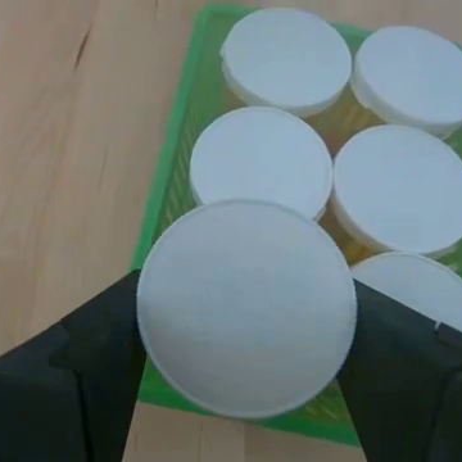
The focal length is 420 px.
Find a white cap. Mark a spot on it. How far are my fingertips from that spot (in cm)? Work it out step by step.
Where the fingertips would meet: at (231, 300), depth ≈ 10.9 cm
White cap: at (248, 308), depth ≈ 8.7 cm
Forward = object depth - fingertip depth = 8.7 - 10.9 = -2.2 cm
Right of the fingertips ≈ 0.1 cm
Down from the fingertips ≈ -0.2 cm
Distance = √(forward² + right² + down²) = √((-2.2)² + 0.1² + (-0.2)²) = 2.2 cm
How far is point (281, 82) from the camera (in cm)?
14.3
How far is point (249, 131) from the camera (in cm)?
13.7
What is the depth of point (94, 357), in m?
0.07
